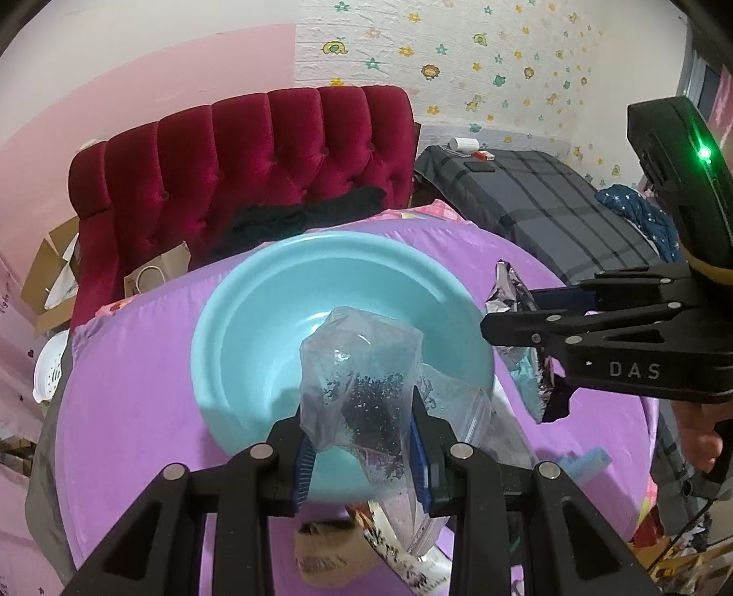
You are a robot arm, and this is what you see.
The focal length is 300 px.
(1) Less than 5.6 inches from the camera: is that where pixel 506,390 is? Reply YES or NO.
Solution: NO
(2) Less than 6.3 inches from the camera: is that where pixel 273,402 is? Reply YES or NO.
Solution: NO
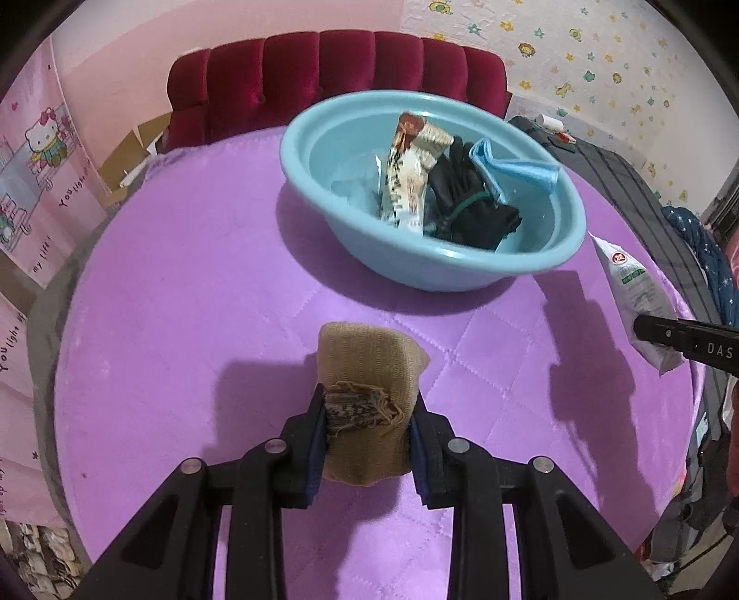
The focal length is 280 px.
(3) Less than 6.3 inches from the camera: is that where pixel 393,373 is? Reply YES or NO.
Solution: YES
(4) Less than 10 inches from the camera: is that where pixel 330,528 is? Reply YES or NO.
Solution: YES
